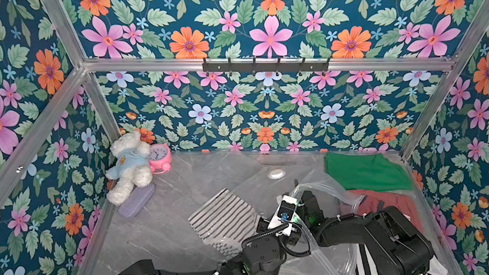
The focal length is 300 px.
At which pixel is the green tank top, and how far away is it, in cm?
(358, 171), 115.8 cm
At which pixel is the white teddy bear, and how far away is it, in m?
(131, 167), 1.078 m
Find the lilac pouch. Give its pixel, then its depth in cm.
(138, 196), 104.5 cm
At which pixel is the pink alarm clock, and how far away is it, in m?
(160, 155), 1.188 m
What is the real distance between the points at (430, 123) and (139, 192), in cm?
110.7
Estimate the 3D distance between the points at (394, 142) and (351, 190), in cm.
33.0
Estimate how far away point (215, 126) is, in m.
1.164
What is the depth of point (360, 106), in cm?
109.5
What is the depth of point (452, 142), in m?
0.999
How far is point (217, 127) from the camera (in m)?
1.169
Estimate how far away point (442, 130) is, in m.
1.052
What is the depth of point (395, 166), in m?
1.151
